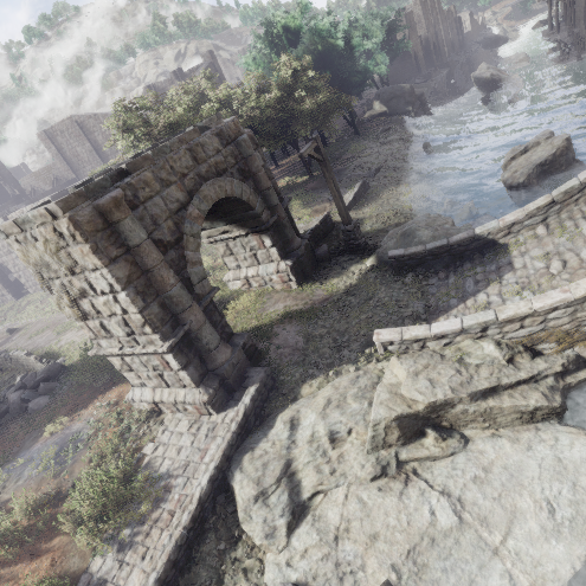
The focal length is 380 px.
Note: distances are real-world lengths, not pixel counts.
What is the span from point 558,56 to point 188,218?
5642 centimetres

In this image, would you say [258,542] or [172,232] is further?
[172,232]

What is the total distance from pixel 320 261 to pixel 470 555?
405 inches

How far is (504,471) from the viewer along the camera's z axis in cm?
709

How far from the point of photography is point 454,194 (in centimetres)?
1938

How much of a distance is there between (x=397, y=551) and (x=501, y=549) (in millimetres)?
1661

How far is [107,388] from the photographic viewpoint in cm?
1293

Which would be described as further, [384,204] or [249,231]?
[384,204]

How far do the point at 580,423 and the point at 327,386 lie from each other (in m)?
5.37

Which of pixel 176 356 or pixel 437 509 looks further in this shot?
pixel 176 356

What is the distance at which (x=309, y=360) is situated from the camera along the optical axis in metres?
10.9

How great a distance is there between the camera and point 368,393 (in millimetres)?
8994

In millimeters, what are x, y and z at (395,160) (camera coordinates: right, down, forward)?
(7308, -9445, 25795)

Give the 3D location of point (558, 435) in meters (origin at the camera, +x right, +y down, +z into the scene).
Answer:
(4.95, 2.61, 7.16)

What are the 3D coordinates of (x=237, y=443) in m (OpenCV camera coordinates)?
(-1.26, 3.40, 9.11)

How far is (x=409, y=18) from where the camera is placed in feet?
195

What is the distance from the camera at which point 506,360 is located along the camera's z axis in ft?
26.5

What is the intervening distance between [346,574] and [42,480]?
8060 millimetres

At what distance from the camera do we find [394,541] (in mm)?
6850

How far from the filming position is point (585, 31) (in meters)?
46.0

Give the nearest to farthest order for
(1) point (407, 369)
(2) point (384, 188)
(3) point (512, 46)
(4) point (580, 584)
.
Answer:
(4) point (580, 584) < (1) point (407, 369) < (2) point (384, 188) < (3) point (512, 46)

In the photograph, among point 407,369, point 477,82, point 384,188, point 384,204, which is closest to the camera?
point 407,369

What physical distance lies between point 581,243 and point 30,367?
68.3 ft
